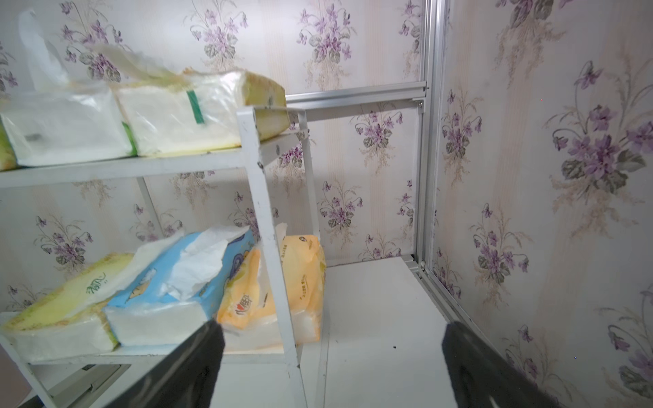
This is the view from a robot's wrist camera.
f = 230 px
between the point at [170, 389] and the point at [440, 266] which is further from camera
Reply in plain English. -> Comparing the point at [440, 266] and the point at [170, 389], the more distant object is the point at [440, 266].
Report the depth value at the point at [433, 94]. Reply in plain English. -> The distance between the lens and the point at [433, 94] is 51.7 centimetres.
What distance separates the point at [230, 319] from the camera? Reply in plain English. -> From the viewpoint of this photo, the point at [230, 319] is 20.6 centimetres away.
